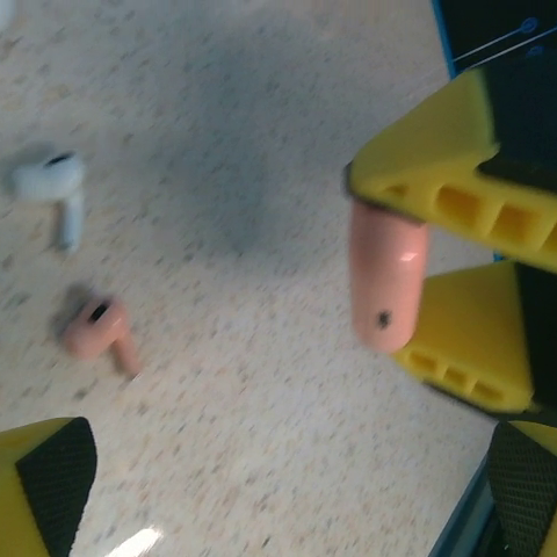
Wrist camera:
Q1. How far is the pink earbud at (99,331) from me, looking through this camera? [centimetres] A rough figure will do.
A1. Maybe 15 centimetres.

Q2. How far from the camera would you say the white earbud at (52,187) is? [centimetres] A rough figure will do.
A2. It's 14 centimetres away.

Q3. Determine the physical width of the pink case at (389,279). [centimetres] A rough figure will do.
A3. I'd put it at 2 centimetres.

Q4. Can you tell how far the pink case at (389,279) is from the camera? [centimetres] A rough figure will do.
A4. 12 centimetres.

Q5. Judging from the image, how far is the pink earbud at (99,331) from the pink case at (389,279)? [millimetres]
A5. About 94 millimetres.

